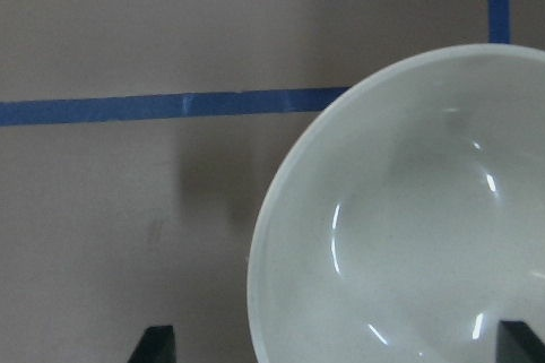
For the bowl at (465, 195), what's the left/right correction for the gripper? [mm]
Right: 64 mm
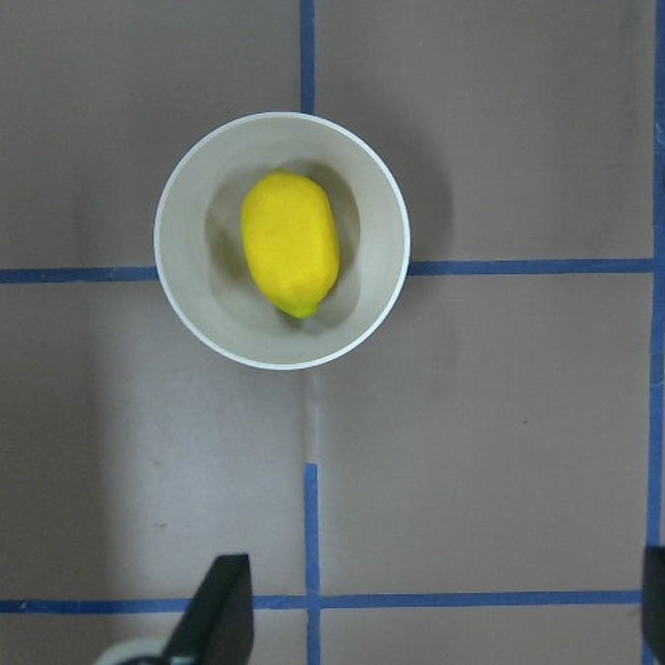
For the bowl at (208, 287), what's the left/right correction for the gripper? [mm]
Left: 134 mm
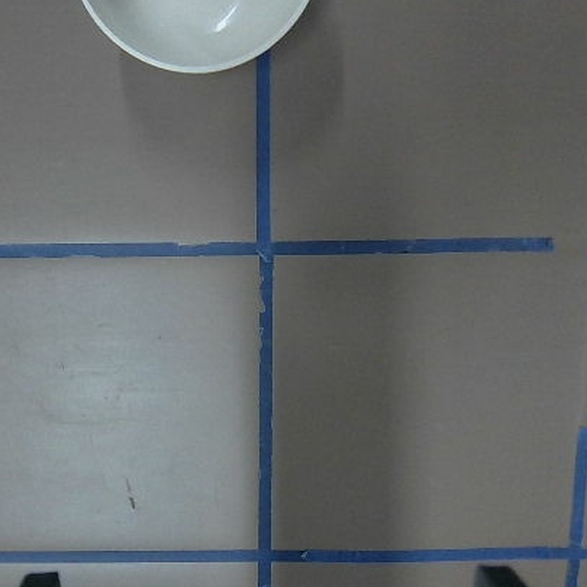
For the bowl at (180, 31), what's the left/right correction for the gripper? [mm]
Left: 36 mm
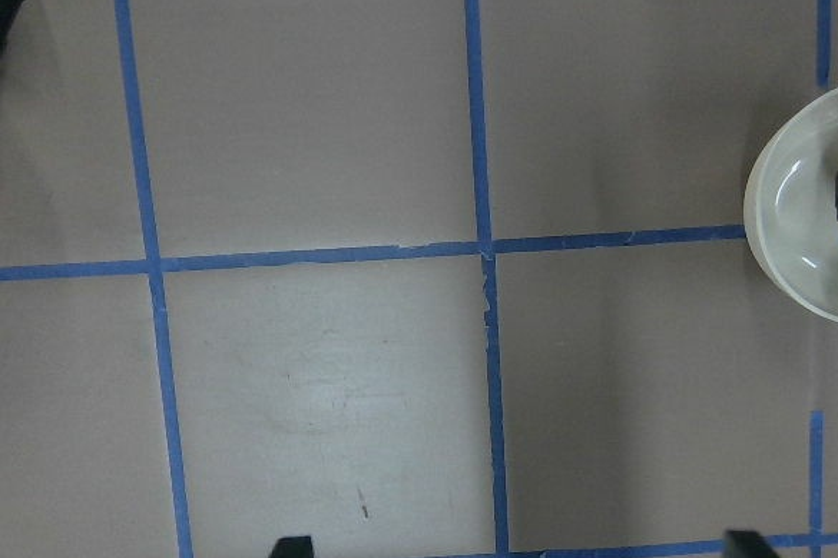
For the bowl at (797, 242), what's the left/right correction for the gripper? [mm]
Right: 227 mm
